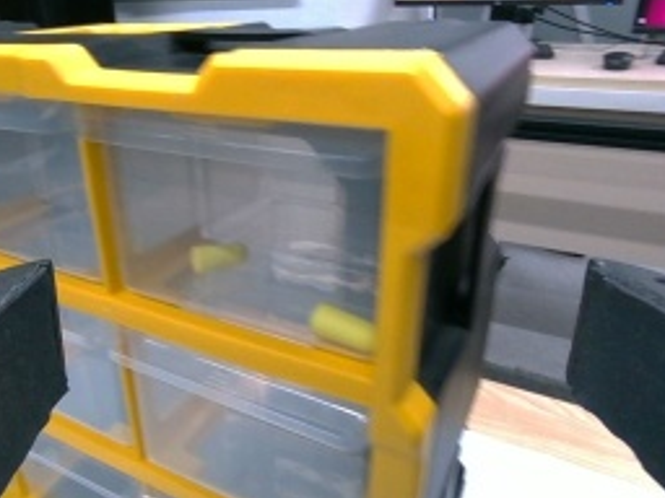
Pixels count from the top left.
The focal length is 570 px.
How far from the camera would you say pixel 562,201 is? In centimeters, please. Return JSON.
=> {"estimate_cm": 139}
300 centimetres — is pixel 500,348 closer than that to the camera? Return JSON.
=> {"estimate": true}
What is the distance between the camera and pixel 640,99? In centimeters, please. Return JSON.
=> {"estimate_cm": 119}
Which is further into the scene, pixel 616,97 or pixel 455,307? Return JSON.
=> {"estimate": "pixel 616,97"}
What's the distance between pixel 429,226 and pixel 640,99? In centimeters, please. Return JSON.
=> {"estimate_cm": 123}
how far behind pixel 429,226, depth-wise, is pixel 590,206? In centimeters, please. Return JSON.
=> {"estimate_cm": 121}
